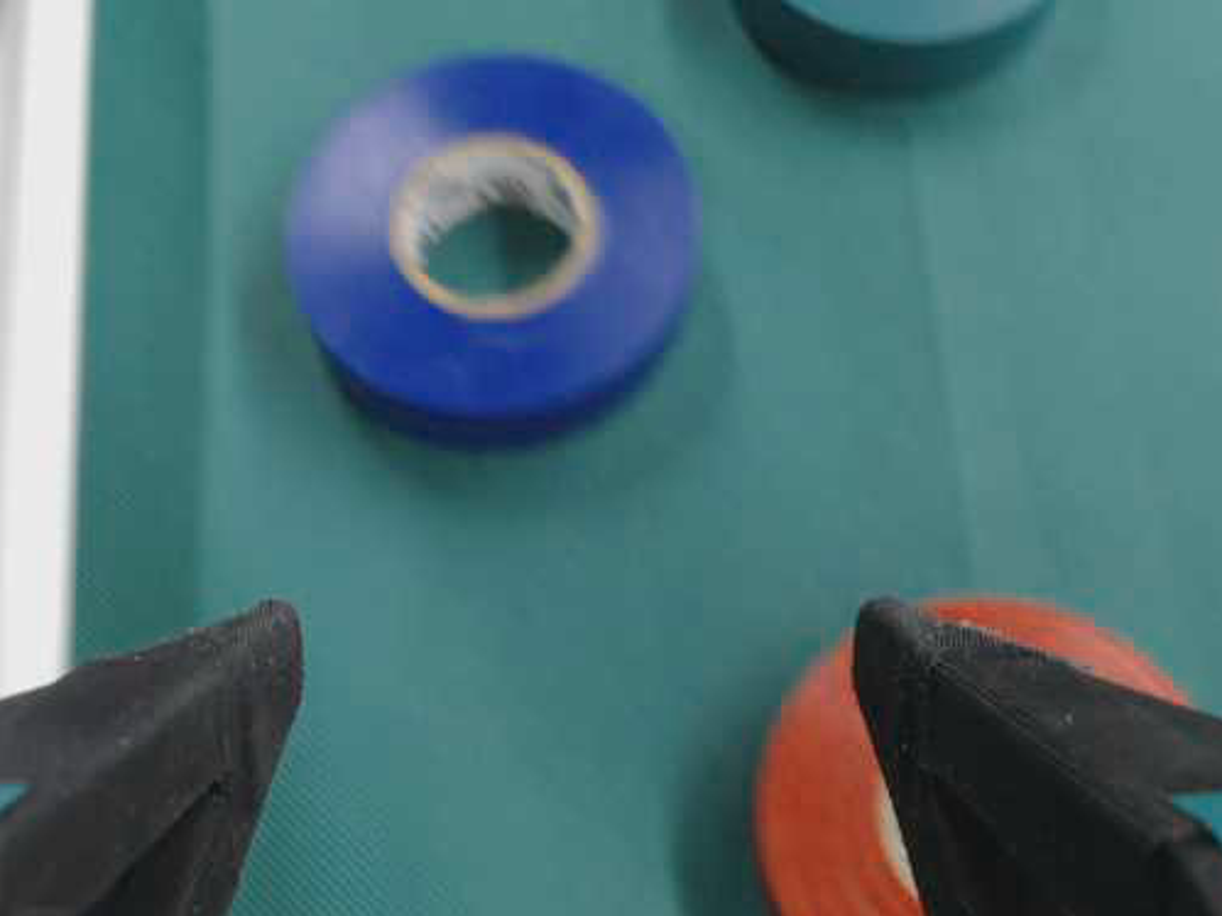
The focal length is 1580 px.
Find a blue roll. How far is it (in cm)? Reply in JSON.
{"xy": [466, 135], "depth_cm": 29.3}
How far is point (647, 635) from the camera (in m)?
0.279
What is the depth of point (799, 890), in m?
0.247
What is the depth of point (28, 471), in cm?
24.5
